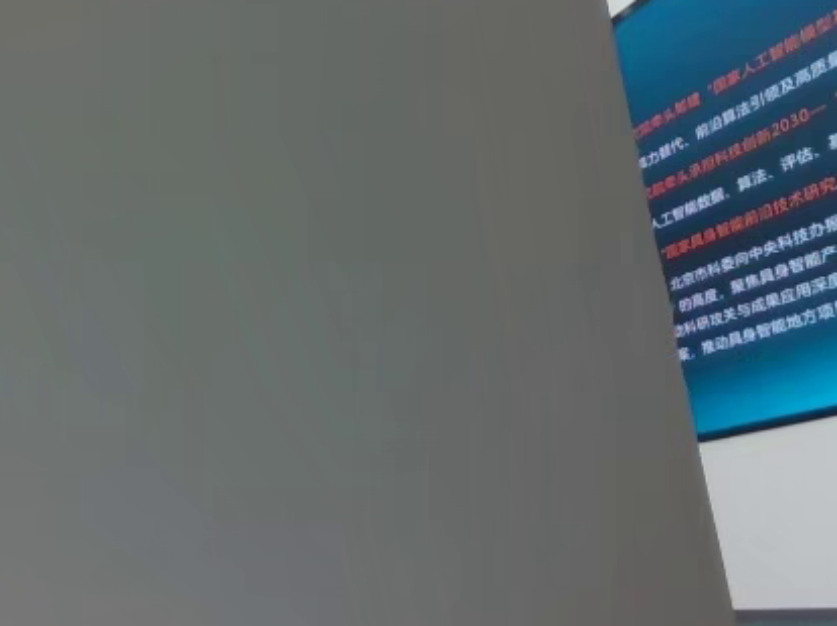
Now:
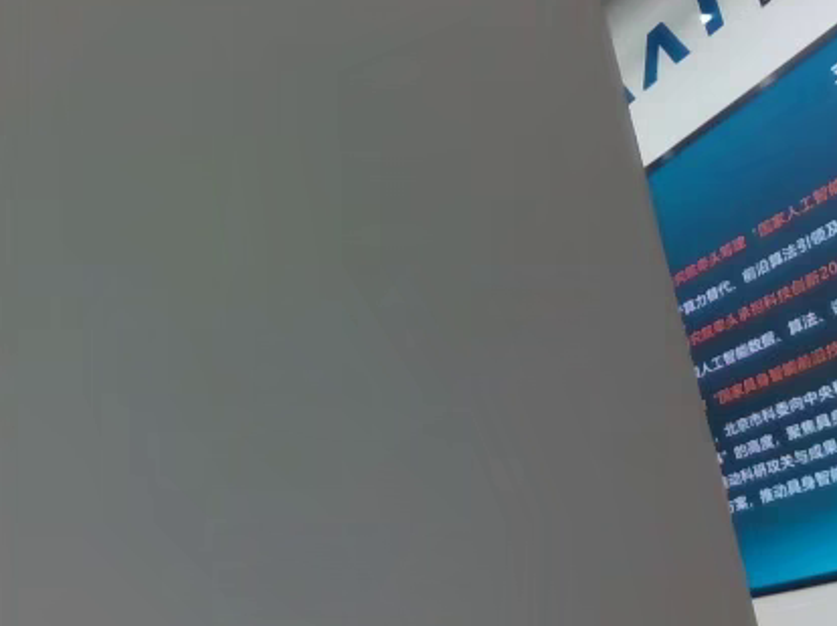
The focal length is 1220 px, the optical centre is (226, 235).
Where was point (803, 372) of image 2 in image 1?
[749, 228]
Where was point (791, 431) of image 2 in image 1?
[735, 285]
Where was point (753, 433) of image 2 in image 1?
[698, 287]
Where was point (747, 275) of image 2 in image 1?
[699, 132]
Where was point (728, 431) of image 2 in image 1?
[674, 285]
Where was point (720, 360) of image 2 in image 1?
[669, 216]
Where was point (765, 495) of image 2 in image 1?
[707, 347]
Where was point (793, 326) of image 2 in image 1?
[742, 182]
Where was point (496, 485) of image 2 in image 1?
[443, 305]
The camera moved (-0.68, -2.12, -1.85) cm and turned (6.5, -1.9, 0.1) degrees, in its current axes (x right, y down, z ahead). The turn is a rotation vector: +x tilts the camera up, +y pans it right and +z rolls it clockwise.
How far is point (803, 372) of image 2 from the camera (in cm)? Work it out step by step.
In image 1: (749, 228)
Lens distortion: small
Without the rotation = (749, 228) rotated by (-6.5, 1.9, -0.1) degrees = (801, 367)
Disparity in y = 367 − 372 = -5 px, too small to triangulate
Estimated depth ≈ 596.2 cm
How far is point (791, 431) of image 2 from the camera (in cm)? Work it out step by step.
In image 1: (735, 285)
Lens distortion: small
Without the rotation = (735, 285) rotated by (-6.5, 1.9, -0.1) degrees = (789, 426)
Disparity in y = 426 − 431 = -5 px, too small to triangulate
Estimated depth ≈ 605.2 cm
